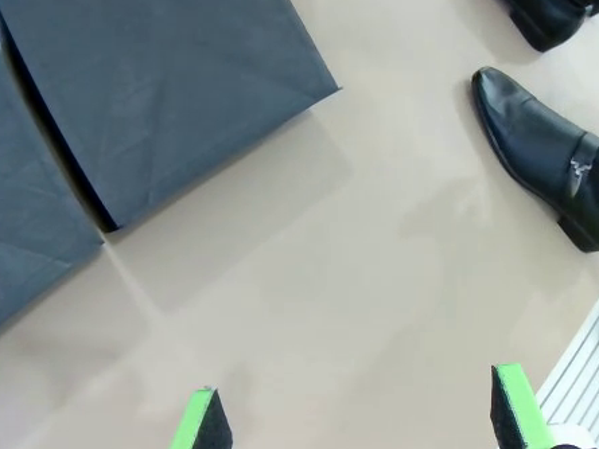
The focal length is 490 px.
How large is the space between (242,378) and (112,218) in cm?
16.2

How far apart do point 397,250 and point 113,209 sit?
260mm

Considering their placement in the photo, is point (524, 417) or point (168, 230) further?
point (168, 230)

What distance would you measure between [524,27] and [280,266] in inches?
19.77

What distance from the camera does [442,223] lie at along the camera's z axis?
47.8 centimetres

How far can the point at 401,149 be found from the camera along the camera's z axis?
1.591ft

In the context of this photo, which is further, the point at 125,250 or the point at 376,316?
the point at 376,316

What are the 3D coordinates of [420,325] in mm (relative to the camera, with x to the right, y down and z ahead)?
(113, 95, 440)

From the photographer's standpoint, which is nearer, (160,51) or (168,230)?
(160,51)

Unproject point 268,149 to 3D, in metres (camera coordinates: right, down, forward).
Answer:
(-0.028, -0.067, 0.434)

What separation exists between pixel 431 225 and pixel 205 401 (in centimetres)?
38.1

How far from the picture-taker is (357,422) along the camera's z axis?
0.394 metres

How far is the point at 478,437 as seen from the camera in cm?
42.9

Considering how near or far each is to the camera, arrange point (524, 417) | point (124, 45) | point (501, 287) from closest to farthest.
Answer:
1. point (524, 417)
2. point (124, 45)
3. point (501, 287)

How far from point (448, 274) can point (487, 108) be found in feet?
0.666

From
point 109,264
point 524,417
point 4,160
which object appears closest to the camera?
point 524,417

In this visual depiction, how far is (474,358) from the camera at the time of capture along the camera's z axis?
0.450 m

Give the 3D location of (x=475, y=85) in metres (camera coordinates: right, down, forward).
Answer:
(0.202, -0.165, 0.528)

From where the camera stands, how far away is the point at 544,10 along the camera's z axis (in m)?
0.564

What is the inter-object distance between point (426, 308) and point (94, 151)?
32.0 centimetres

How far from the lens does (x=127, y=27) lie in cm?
32.2

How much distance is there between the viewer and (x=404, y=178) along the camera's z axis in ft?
1.564

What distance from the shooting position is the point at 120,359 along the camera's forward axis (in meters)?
0.347
